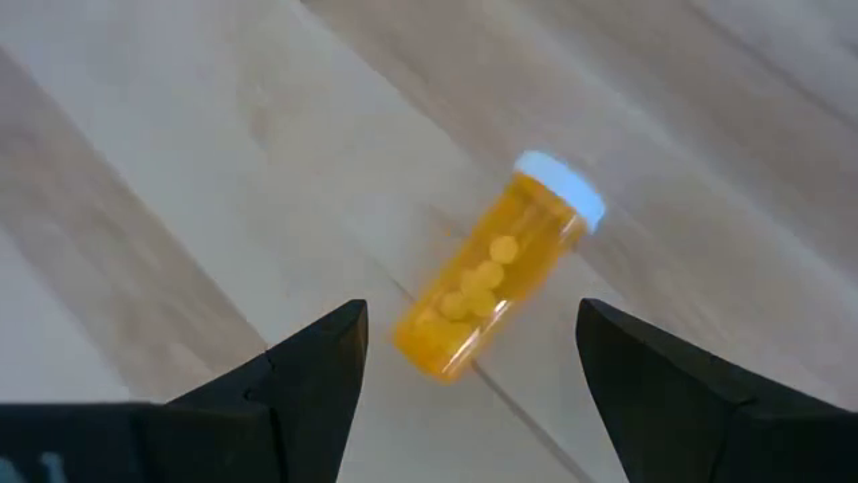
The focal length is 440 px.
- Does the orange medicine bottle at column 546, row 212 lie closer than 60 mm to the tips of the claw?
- yes
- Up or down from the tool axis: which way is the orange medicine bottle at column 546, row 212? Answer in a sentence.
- You'd move up.
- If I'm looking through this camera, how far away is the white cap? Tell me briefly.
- Depth: 109 mm.
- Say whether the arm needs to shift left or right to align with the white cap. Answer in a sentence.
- I'd say right.
